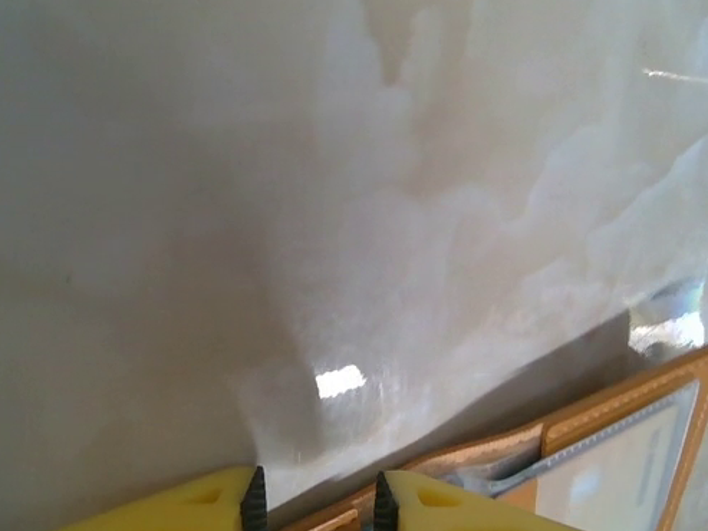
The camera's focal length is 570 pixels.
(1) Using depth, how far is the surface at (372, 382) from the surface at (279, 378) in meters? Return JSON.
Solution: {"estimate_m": 0.019}
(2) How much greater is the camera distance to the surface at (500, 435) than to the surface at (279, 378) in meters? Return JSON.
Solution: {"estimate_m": 0.026}
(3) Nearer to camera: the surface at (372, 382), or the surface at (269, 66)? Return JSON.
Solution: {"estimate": "surface at (269, 66)"}
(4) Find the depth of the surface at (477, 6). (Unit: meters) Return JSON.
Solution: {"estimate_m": 0.086}
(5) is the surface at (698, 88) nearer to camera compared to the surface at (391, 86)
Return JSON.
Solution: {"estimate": false}
